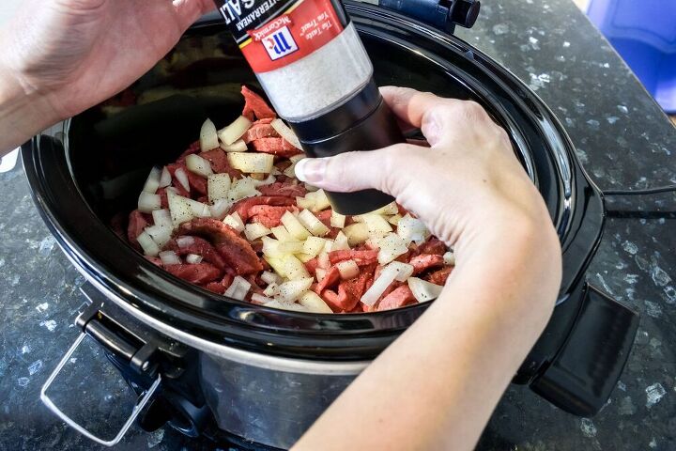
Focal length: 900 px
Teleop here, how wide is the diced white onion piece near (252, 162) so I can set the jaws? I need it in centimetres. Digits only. 1.4
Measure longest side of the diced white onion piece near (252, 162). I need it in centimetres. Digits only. 3.1
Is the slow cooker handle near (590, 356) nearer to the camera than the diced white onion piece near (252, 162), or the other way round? slow cooker handle
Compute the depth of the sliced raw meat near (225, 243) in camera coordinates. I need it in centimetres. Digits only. 57.9
